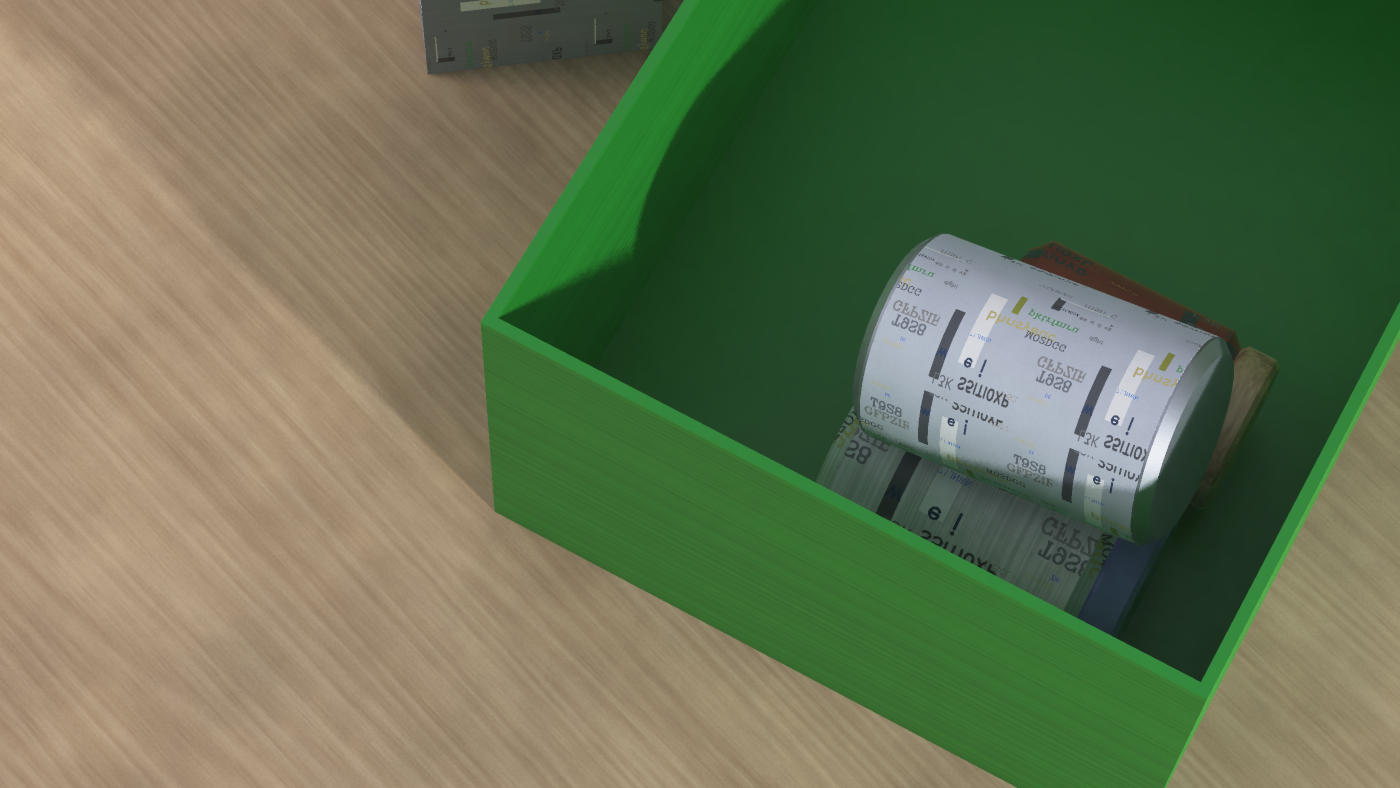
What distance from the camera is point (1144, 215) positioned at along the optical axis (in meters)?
1.39

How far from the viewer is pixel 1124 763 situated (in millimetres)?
1228

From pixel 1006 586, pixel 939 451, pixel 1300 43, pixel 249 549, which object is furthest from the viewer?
pixel 1300 43

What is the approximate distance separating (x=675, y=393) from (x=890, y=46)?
0.17 metres

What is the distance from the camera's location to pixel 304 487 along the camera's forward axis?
52.87 inches

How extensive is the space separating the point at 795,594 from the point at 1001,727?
3.33 inches

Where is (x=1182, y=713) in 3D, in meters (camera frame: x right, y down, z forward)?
(0.152, 0.101, 1.162)

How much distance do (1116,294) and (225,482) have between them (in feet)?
1.08

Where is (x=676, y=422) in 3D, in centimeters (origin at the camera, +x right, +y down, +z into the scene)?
(-0.7, 0.9, 117.3)

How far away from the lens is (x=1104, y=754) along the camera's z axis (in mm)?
1230

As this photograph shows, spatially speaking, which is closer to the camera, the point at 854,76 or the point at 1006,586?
the point at 1006,586

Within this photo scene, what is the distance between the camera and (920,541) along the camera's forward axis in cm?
115.9

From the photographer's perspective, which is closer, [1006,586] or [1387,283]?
[1006,586]

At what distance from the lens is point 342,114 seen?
4.601 feet

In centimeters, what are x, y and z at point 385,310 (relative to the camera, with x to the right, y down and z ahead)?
(-11.7, -3.1, 137.1)

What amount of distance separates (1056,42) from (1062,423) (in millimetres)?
264

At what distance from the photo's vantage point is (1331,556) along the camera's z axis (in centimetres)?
134.2

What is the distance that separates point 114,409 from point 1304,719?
44.7cm

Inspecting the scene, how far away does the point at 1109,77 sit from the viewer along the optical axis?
4.636ft

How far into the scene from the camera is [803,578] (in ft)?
4.05

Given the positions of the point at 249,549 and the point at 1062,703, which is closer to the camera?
the point at 1062,703

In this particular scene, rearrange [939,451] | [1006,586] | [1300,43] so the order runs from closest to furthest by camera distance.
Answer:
[1006,586] → [939,451] → [1300,43]

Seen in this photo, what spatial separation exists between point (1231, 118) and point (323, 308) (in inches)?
13.90
